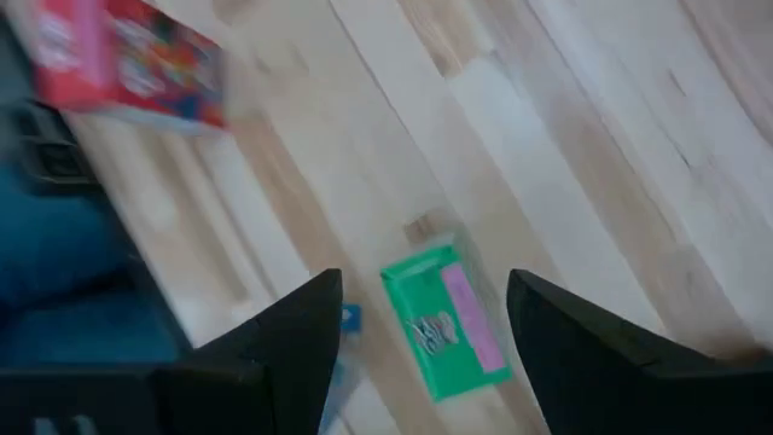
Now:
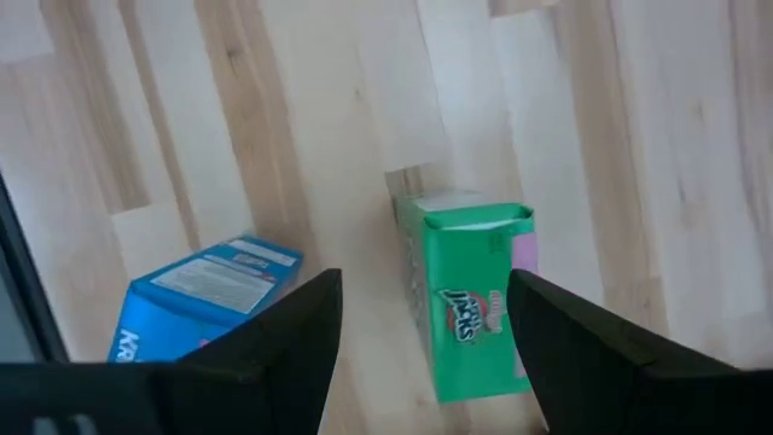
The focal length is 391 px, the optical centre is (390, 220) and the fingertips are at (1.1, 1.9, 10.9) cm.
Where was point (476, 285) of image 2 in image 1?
[428, 310]
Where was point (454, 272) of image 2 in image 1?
[415, 305]
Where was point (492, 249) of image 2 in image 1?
[427, 283]
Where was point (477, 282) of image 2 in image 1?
[429, 307]
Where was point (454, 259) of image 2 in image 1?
[411, 296]
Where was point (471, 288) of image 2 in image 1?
[425, 313]
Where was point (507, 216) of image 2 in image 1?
[435, 256]
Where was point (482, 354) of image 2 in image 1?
[451, 360]
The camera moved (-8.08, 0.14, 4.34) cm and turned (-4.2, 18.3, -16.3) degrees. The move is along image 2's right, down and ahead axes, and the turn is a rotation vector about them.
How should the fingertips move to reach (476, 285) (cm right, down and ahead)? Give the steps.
Same point in image 1: (428, 310)
Lens distortion: small
Corrected for the turn = (428, 310) rotated by (4.2, -18.3, 16.3) degrees = (280, 272)
Disparity in x = 280 - 476 = -196 px
Pixels from centre = 280 - 390 = -110 px
Depth = (focal length * move right - pixels from centre * move ahead) / disparity = (391 * (-8.08) - (-110) * 4.34) / (-196) = (-3159.28 - (-477.4)) / (-196) = -2681.88 / (-196) = 13.7 cm
Right of the camera = (x - centre x) * depth / focal length = (476 - 390) * 13.7 / 391 = 3.0 cm
Down from the camera = (y - centre y) * depth / focal length = (285 - 220) * 13.7 / 391 = 2.3 cm
Offset = (right, down, depth) - fingertips = (3.0, 2.3, 13.7) - (1.1, 1.9, 10.9) = (1.9, 0.4, 2.8) cm
Between the fingers? no
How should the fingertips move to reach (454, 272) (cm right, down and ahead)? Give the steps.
Same point in image 1: (415, 305)
Lens distortion: small
Corrected for the turn = (415, 305) rotated by (4.2, -18.3, 16.3) degrees = (268, 264)
Disparity in x = 268 - 454 = -186 px
Pixels from centre = 268 - 390 = -122 px
Depth = (focal length * move right - pixels from centre * move ahead) / disparity = (391 * (-8.08) - (-122) * 4.34) / (-186) = (-3159.28 - (-529.48)) / (-186) = -2629.8 / (-186) = 14.1 cm
Right of the camera = (x - centre x) * depth / focal length = (454 - 390) * 14.1 / 391 = 2.3 cm
Down from the camera = (y - centre y) * depth / focal length = (272 - 220) * 14.1 / 391 = 1.9 cm
Offset = (right, down, depth) - fingertips = (2.3, 1.9, 14.1) - (1.1, 1.9, 10.9) = (1.2, 0.0, 3.2) cm
Between the fingers? no
